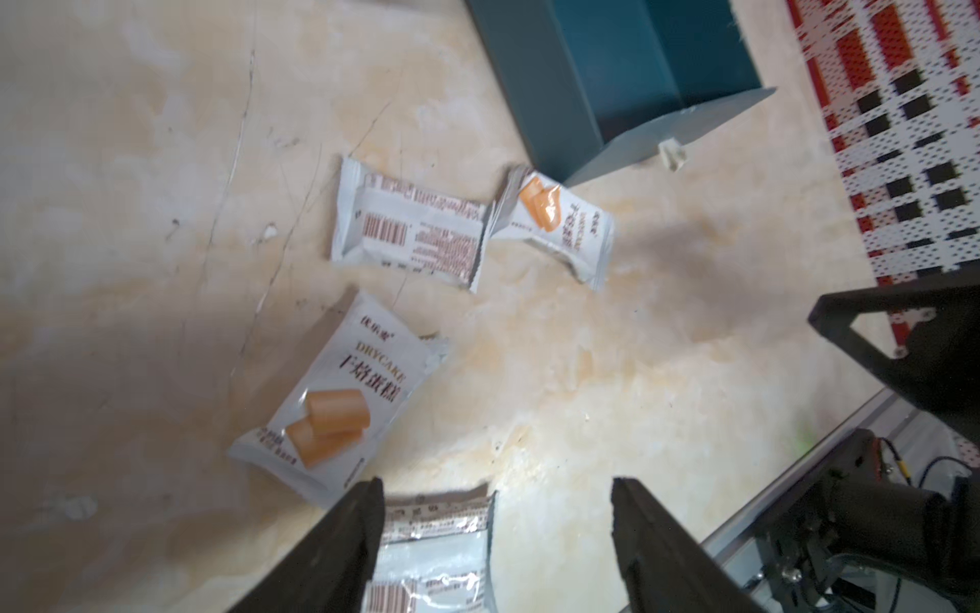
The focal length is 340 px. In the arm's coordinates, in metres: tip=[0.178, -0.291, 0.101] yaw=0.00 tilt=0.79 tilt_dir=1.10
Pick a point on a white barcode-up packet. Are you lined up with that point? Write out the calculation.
White barcode-up packet: pixel (403, 226)
Where the gripper would land if lowered vertically: (419, 445)
Gap right in the image ~ -0.017 m
Gap up in the image ~ 0.103 m
Image right, in the arm's axes = (cos(yaw), sin(yaw)) = (cos(0.00), sin(0.00)) = (1.000, 0.000)
Image up, in the arm's axes = (-sin(yaw), cos(yaw)) = (0.000, 1.000)
Move = gap right * image right + gap up * image up = -0.017 * (1.000, 0.000) + 0.103 * (0.000, 1.000) = (-0.017, 0.103) m
Target = tip + move = (0.178, -0.291) + (-0.017, 0.103) = (0.161, -0.188) m
Distance to move = sqrt((-0.017)**2 + 0.103**2) = 0.104 m
Lined up (within 0.02 m)? 0.104 >= 0.02, so no
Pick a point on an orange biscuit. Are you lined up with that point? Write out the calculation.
Orange biscuit: pixel (338, 409)
Where the gripper would land if lowered vertically: (419, 445)
Gap right in the image ~ -0.040 m
Gap up in the image ~ 0.019 m
Image right, in the arm's axes = (cos(yaw), sin(yaw)) = (cos(0.00), sin(0.00)) = (1.000, 0.000)
Image up, in the arm's axes = (-sin(yaw), cos(yaw)) = (0.000, 1.000)
Move = gap right * image right + gap up * image up = -0.040 * (1.000, 0.000) + 0.019 * (0.000, 1.000) = (-0.040, 0.019) m
Target = tip + move = (0.178, -0.291) + (-0.040, 0.019) = (0.138, -0.272) m
Distance to move = sqrt((-0.040)**2 + 0.019**2) = 0.044 m
Lined up (within 0.02 m)? 0.044 >= 0.02, so no
